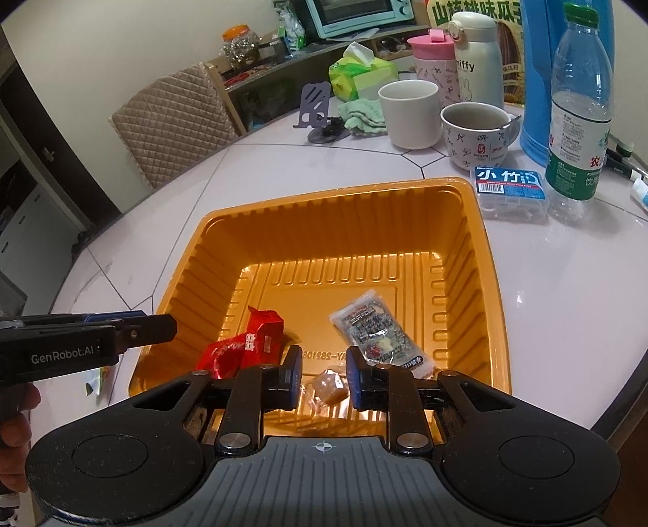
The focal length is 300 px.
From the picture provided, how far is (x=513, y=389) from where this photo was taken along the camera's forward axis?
0.616ft

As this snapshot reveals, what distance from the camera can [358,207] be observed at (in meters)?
0.27

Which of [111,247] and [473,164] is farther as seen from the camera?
[111,247]

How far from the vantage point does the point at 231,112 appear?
903 mm

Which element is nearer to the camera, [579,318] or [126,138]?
[579,318]

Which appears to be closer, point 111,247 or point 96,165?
point 111,247

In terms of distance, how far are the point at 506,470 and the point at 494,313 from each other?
0.14 metres

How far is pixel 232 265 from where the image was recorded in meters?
0.33

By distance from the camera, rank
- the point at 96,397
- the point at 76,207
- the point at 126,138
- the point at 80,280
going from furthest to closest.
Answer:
the point at 76,207 → the point at 126,138 → the point at 80,280 → the point at 96,397

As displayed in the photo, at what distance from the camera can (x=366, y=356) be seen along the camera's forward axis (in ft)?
0.71

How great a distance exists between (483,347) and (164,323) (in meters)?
0.20

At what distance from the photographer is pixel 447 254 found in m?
0.26

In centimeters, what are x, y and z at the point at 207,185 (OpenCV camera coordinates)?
(-21.9, -17.8, 51.9)

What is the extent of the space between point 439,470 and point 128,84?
153.3 cm

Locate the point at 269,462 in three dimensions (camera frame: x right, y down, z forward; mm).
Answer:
(-11, 35, 51)

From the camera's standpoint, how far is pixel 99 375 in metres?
0.29

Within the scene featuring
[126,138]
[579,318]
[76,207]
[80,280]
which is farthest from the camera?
[76,207]

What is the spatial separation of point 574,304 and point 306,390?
252mm

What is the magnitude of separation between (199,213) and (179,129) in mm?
807

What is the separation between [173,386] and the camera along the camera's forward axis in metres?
0.08

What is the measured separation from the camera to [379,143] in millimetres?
431

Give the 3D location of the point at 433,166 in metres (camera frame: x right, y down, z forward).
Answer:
(0.145, -0.149, 0.361)

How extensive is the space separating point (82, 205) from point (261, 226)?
3304mm
